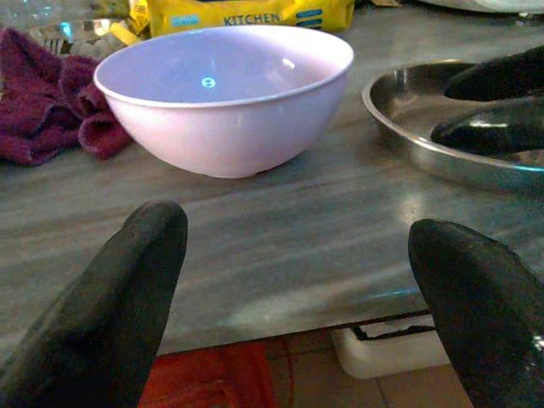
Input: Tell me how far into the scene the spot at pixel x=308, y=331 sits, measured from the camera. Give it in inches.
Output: I'd say 5.6in.
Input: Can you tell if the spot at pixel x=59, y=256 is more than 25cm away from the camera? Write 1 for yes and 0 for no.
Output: 0
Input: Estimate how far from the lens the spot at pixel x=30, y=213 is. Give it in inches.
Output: 7.4in or so.
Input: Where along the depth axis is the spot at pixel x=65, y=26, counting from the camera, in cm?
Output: 45.2cm, roughly.
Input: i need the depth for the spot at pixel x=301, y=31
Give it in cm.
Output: The depth is 21.9cm.
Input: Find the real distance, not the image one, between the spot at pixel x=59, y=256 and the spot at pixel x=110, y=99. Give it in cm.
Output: It's about 7.9cm.
